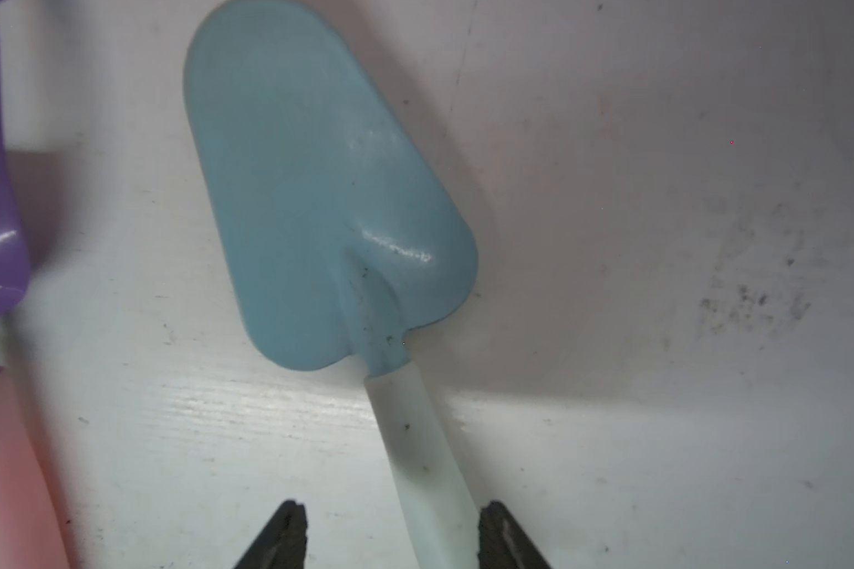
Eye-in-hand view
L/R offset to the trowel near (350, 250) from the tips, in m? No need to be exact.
0.01 left
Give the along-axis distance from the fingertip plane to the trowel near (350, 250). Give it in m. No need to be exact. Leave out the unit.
0.04
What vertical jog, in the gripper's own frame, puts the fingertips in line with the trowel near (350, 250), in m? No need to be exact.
0.05 up
